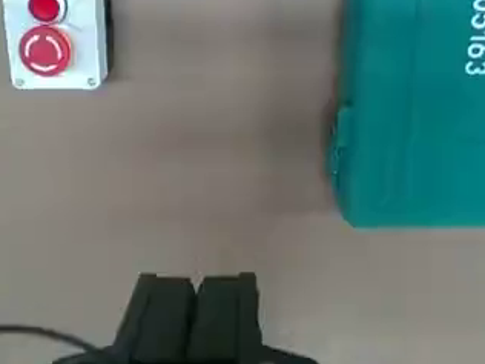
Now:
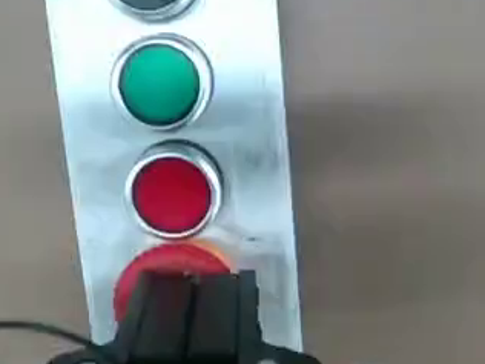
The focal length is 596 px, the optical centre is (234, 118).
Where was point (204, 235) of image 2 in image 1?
[58, 26]
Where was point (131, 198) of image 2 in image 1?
[28, 8]
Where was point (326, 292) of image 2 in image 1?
[130, 71]
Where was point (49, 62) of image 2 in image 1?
out of view
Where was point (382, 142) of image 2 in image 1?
out of view
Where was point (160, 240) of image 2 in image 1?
[39, 26]
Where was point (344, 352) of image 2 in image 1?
[138, 102]
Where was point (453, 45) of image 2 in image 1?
out of view
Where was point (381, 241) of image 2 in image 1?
[157, 48]
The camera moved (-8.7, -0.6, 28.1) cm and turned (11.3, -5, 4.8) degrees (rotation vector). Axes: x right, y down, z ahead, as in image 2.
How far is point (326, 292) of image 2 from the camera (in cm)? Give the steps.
Same point in image 1: (130, 71)
Lens distortion: small
Without the rotation = (130, 71) rotated by (-11.3, 5, -4.8) degrees = (184, 195)
Parallax in x = 184 − 326 = -142 px
Pixels from centre = 184 − 234 = -50 px
Depth = (focal length × move right − pixels from centre × move ahead) ÷ parallax = (596 × (-8.7) − (-50) × 28.1) ÷ (-142) = (-5185.2 − (-1405)) ÷ (-142) = -3780.2 ÷ (-142) = 26.6 cm
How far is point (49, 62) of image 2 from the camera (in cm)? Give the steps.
Same point in image 1: out of view, so can't triangulate
Depth by eye ≈ 25.3 cm
